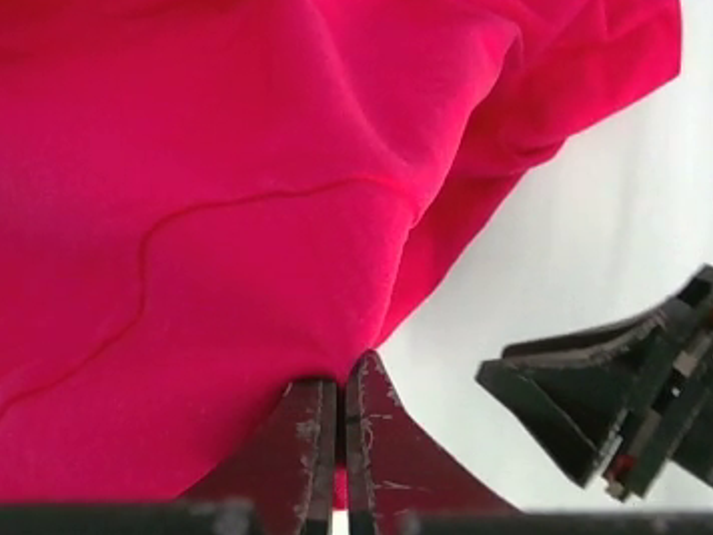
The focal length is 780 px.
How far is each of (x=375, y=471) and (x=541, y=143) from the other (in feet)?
1.403

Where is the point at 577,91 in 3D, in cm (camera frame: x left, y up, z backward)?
(-13.6, 10.9, -48.2)

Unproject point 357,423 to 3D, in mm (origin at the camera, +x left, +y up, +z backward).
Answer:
(0, -21, -104)

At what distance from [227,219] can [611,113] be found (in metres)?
0.392

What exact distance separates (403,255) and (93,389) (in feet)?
1.066

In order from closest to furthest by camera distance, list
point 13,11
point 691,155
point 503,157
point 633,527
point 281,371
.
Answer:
1. point 633,527
2. point 281,371
3. point 13,11
4. point 503,157
5. point 691,155

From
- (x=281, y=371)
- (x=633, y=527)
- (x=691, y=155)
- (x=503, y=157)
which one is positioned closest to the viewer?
(x=633, y=527)

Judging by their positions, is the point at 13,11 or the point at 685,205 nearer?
the point at 13,11

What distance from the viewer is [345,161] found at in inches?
7.51

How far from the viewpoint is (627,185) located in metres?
0.571

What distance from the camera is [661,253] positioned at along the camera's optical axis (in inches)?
23.84

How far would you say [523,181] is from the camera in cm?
51.6

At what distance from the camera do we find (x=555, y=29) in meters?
0.449

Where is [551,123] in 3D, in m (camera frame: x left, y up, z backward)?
(-0.120, 0.089, -0.482)

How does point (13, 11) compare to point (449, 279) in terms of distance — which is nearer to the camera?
point (13, 11)

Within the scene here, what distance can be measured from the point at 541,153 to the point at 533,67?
0.057m

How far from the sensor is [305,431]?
0.099 m

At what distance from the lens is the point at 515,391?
15.83 inches

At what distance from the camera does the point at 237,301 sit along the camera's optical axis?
6.07 inches

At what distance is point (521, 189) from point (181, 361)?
39.9cm

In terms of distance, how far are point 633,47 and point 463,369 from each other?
23.2 cm

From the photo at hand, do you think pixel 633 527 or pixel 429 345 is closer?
pixel 633 527

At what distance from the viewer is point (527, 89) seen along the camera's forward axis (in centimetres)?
47.0
